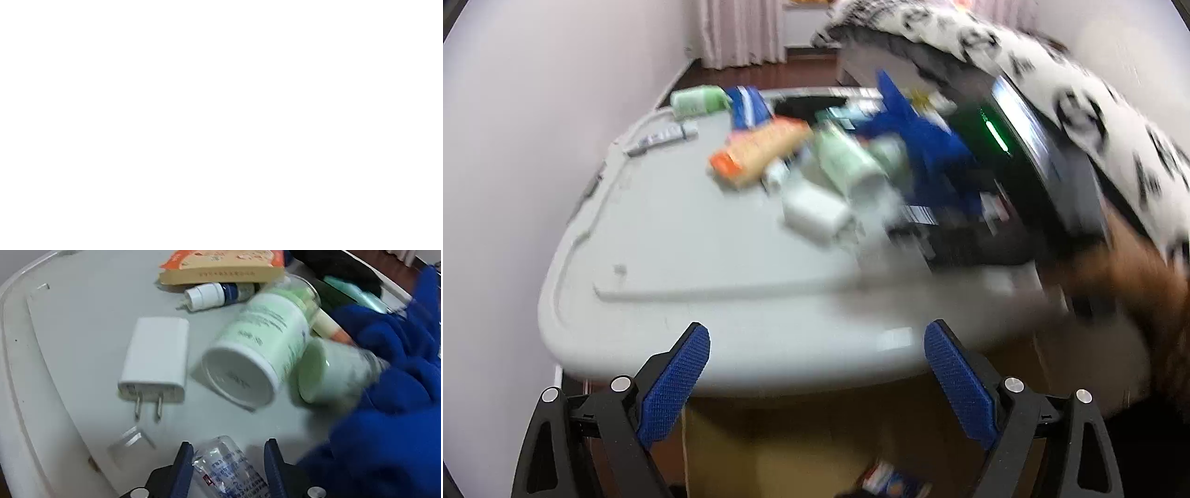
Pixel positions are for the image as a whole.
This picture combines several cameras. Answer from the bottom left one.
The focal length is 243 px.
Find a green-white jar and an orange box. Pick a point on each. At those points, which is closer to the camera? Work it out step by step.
Green-white jar: pixel (258, 349), depth ~ 11.6 cm
Orange box: pixel (223, 266), depth ~ 18.2 cm
Depths: 11.6 < 18.2
Closer: green-white jar
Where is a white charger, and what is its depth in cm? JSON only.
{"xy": [156, 361], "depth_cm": 13.2}
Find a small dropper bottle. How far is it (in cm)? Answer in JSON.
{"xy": [215, 294], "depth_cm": 19.1}
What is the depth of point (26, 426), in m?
0.122
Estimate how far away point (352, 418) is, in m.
0.077
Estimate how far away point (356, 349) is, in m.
0.143
